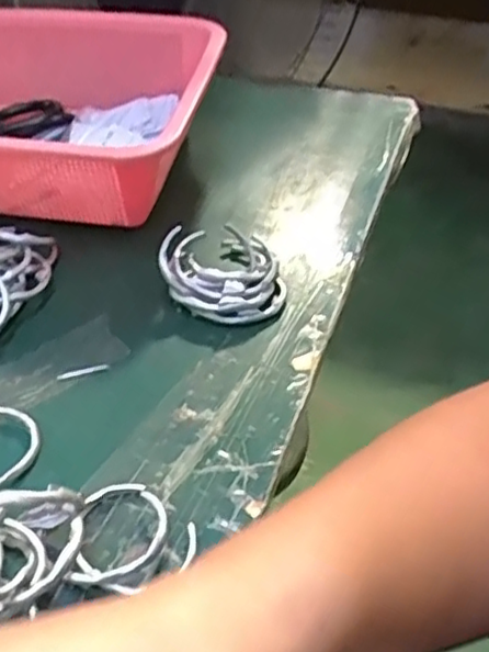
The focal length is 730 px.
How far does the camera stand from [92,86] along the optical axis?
654 millimetres

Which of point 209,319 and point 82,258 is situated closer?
point 209,319

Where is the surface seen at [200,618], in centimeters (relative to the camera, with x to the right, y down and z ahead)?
(-1.0, 6.7, 16.1)

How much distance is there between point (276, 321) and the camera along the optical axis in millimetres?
473

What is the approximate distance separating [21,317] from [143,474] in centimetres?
15.9

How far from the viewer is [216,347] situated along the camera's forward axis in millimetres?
459

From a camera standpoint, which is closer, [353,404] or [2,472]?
[2,472]

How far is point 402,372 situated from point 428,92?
3.104ft

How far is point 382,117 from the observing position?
2.139 feet

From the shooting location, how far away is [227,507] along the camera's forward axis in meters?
0.369

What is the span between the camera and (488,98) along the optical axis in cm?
195.0

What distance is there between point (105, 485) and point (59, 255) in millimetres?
207

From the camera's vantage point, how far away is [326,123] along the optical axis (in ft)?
2.143

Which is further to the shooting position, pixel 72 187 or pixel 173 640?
pixel 72 187

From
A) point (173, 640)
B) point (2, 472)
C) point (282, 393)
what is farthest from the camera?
point (282, 393)

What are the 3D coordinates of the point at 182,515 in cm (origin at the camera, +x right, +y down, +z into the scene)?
(-3.1, 9.6, 36.0)

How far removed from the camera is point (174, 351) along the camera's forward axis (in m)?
0.456

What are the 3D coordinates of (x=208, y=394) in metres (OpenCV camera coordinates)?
(-0.021, 0.041, 0.426)

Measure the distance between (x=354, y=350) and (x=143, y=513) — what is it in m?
1.114

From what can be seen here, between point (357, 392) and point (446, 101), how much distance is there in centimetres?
104.7

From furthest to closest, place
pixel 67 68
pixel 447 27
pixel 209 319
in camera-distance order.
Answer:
pixel 447 27 → pixel 67 68 → pixel 209 319

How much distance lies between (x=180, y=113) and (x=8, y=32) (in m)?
0.241

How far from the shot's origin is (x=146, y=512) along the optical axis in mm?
360
